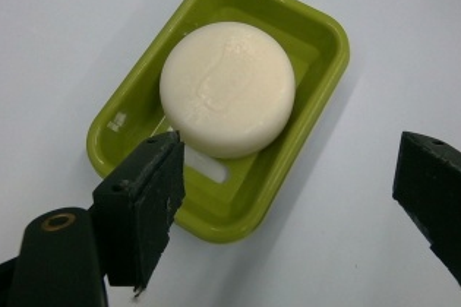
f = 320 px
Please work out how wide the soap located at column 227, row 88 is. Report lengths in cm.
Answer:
about 6.5 cm
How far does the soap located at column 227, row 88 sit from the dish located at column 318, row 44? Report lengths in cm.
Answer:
about 6.7 cm
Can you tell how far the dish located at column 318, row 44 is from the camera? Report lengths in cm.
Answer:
about 18.4 cm
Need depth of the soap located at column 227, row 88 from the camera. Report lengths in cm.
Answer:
about 14.9 cm
